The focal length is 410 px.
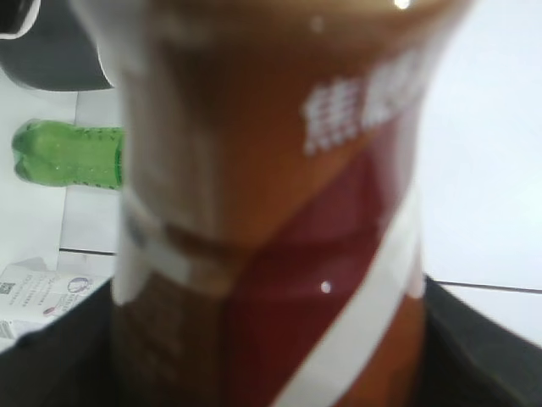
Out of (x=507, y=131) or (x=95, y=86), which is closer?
(x=95, y=86)

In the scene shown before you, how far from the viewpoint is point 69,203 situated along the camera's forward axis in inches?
16.24

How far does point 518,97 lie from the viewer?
1.611 feet

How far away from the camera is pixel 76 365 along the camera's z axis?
65mm

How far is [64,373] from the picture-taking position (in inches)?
2.47

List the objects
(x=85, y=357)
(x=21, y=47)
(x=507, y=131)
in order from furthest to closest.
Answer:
1. (x=507, y=131)
2. (x=21, y=47)
3. (x=85, y=357)

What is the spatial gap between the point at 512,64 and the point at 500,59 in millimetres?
16

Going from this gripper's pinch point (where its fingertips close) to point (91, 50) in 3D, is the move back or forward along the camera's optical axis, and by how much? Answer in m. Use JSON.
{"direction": "forward", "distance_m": 0.189}

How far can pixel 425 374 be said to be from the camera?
7.8 cm

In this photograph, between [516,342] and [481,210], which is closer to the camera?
[516,342]

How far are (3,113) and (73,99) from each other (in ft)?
0.31

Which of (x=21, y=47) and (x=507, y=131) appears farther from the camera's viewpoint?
(x=507, y=131)

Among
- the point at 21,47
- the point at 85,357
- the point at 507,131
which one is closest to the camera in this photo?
the point at 85,357

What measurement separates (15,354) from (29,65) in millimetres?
311

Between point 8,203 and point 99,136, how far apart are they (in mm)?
87

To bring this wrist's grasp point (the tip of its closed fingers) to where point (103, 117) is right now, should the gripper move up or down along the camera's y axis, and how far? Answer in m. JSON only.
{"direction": "up", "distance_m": 0.100}

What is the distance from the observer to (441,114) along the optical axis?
488 millimetres

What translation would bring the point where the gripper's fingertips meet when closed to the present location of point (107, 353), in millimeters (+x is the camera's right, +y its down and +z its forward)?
(-27, 3, -49)

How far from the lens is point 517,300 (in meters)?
0.53

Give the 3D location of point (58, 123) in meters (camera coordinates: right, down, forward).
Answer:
(-0.185, -0.056, 0.363)

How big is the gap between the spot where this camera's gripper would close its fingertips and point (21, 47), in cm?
29.3

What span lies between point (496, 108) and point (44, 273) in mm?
503

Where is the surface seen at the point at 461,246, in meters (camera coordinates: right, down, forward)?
(0.230, 0.071, 0.511)

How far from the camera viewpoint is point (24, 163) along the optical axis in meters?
0.34

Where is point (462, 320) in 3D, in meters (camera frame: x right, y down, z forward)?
(0.036, 0.025, 0.079)

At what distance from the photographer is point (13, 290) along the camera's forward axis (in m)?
0.34

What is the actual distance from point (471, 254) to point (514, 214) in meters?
0.07
